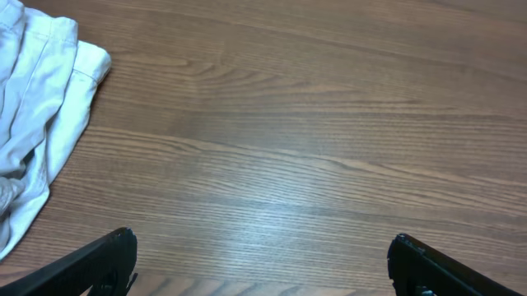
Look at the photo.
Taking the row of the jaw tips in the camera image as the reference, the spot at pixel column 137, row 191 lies above it.
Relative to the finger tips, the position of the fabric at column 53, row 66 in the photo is higher.
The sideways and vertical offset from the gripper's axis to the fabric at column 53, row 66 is 23.2 cm to the left and 2.6 cm up.
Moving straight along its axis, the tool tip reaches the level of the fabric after 23.0 cm.
